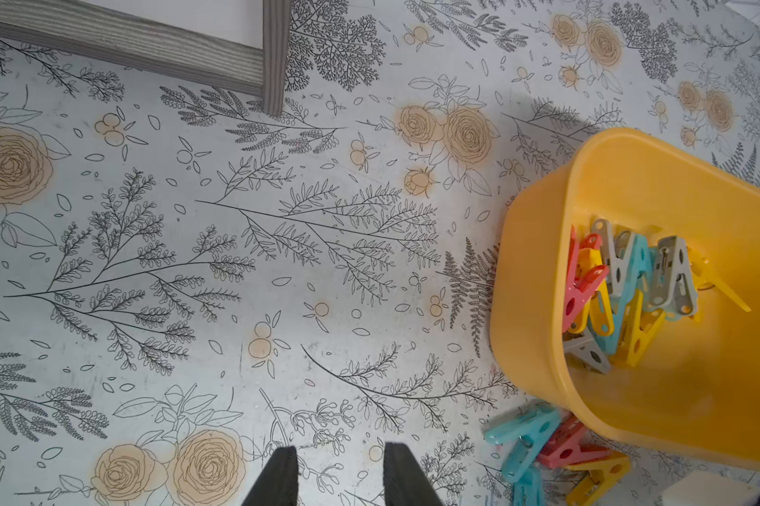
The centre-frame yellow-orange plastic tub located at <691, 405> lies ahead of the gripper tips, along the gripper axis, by 4.6 in.
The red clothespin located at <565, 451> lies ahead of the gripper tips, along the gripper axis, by 3.1 in.
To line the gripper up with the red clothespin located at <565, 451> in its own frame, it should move 6.3 in to the right and 4.3 in down.
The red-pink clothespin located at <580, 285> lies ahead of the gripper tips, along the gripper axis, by 4.9 in.
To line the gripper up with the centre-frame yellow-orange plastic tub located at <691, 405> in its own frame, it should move 11.3 in to the right and 4.3 in down.
